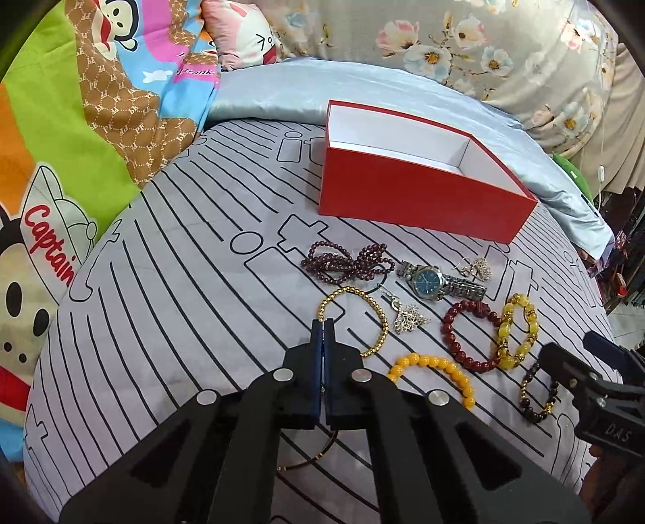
Query: How much further from the camera does point (274, 317) appear to be than point (402, 400) in metres? Just the number.
Result: 0.085
Query: From where this photo was taken, how far away is point (364, 188) in metres? Just the number.
Result: 0.193
Query: which of point (405, 322) and point (140, 96) does the camera see from farther away
Result: point (140, 96)
Query: So how far away from us is point (151, 90) in this picture in metres? Just the number.
Result: 0.260
